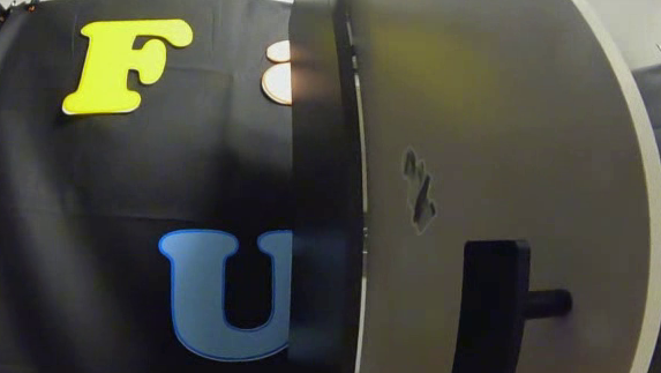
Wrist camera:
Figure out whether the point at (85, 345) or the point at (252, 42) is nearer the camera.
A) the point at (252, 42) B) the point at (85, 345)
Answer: B) the point at (85, 345)
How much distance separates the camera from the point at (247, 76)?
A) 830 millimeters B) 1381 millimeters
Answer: A) 830 millimeters
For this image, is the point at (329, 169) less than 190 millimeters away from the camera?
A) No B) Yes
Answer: A) No
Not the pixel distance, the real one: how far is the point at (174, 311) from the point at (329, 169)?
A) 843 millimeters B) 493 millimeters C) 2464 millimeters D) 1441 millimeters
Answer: B) 493 millimeters
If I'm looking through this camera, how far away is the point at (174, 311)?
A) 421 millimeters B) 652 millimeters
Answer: B) 652 millimeters
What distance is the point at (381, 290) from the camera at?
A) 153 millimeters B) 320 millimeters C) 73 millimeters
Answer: B) 320 millimeters
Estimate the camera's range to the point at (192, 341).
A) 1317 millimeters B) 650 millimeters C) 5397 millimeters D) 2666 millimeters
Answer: B) 650 millimeters
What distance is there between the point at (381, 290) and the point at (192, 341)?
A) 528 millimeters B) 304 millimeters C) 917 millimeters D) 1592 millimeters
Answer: A) 528 millimeters
